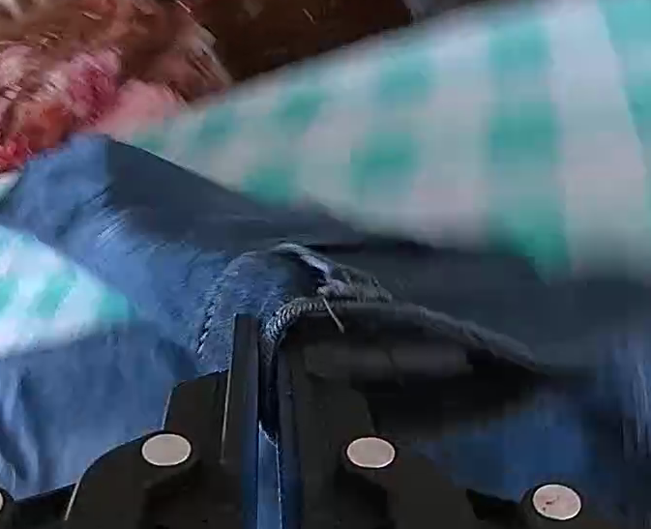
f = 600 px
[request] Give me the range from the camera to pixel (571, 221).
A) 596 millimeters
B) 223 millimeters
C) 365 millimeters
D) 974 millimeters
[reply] C)
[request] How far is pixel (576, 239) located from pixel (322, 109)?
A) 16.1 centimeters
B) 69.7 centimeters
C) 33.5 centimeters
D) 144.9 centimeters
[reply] C)
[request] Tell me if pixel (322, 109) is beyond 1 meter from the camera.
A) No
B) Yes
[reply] A)
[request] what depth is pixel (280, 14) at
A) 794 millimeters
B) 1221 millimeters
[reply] B)
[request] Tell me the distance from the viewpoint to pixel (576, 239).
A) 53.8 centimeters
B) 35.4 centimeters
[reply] B)
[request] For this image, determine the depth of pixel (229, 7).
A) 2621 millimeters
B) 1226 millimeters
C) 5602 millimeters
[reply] B)
